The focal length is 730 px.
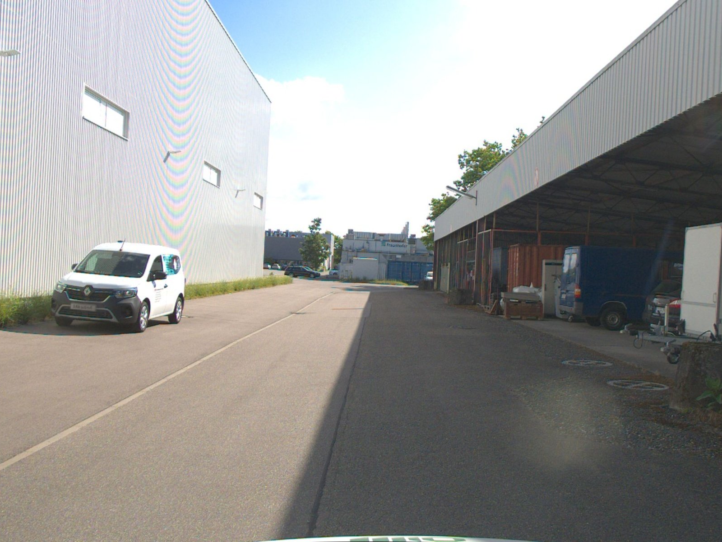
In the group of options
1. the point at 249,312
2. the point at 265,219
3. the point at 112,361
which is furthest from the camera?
the point at 265,219

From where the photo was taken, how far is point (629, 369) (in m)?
11.8

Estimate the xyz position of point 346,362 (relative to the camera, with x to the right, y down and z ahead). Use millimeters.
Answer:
(-236, 1424, 11989)

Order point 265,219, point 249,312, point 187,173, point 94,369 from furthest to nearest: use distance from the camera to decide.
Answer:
1. point 265,219
2. point 187,173
3. point 249,312
4. point 94,369

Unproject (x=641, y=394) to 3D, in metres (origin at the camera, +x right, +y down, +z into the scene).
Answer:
(3.54, 1.49, 9.18)

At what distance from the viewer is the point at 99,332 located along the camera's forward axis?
49.1 ft

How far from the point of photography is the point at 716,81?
1010 cm

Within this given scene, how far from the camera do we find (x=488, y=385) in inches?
389

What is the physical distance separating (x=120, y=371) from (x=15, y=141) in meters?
11.4

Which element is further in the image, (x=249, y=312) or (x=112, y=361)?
(x=249, y=312)

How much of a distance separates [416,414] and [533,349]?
7478mm

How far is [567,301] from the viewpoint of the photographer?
21.5 metres

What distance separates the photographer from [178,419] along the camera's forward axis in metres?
7.41

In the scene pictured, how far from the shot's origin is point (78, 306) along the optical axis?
1462 centimetres

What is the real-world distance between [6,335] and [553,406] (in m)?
9.89

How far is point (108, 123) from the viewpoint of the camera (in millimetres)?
25946

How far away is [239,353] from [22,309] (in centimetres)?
509

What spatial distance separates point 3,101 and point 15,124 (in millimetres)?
770

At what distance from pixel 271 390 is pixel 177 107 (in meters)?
27.2

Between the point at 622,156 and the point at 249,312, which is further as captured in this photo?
the point at 249,312

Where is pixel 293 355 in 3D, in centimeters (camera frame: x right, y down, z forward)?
(-119, 143, 1293)

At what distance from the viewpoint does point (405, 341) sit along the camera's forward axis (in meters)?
15.7

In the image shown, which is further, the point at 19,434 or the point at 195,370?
the point at 195,370
